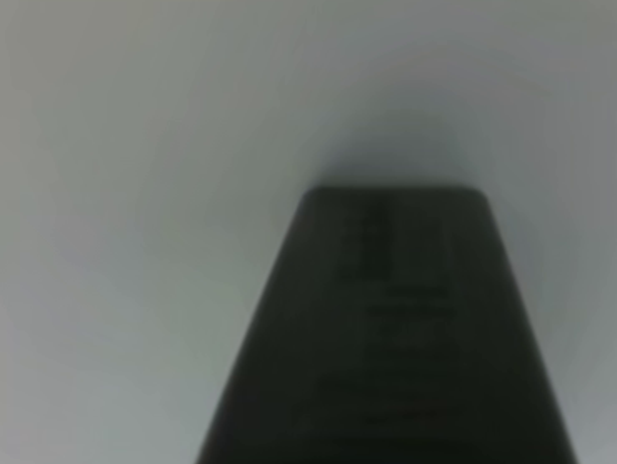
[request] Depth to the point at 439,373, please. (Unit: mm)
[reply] 104mm
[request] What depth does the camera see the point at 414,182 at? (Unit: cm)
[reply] 18.2cm
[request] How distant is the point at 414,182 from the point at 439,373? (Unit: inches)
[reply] 3.2in
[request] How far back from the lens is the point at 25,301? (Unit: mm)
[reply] 195mm
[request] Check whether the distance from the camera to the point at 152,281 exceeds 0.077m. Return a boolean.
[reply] true
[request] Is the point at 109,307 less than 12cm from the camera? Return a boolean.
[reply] false
